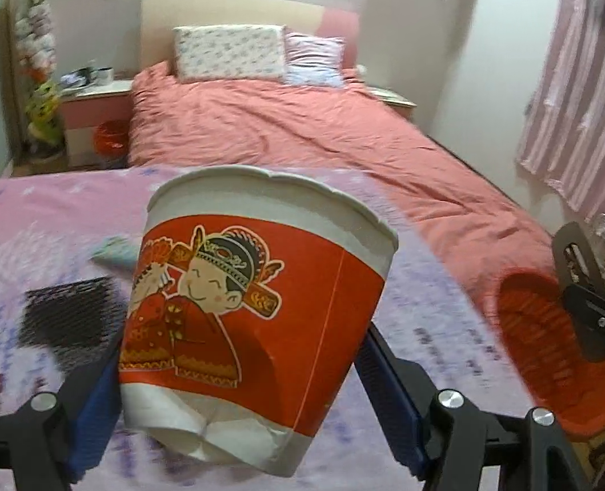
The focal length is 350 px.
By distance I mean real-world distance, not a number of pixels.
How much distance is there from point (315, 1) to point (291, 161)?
1614 mm

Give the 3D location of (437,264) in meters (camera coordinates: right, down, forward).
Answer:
(0.169, 0.023, 0.416)

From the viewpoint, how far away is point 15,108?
1.523 m

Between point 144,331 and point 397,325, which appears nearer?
point 144,331

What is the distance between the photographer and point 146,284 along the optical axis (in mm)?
91

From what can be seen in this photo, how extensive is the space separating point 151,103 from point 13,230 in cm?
129.1

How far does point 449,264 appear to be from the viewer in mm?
850

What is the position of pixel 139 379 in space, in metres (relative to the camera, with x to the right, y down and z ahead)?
(-0.042, 0.036, 0.080)

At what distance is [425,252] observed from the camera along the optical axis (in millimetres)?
430

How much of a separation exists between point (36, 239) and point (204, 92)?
1.521 m

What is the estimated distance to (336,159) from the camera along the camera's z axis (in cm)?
125.3

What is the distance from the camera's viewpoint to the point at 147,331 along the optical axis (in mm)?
84

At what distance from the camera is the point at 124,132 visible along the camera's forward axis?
1633 mm

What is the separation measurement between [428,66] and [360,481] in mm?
3155

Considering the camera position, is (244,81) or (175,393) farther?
(244,81)

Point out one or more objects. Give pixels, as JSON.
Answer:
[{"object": "bin", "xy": [543, 346]}]

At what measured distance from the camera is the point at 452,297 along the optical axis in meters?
0.373

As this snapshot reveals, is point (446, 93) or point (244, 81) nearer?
point (244, 81)
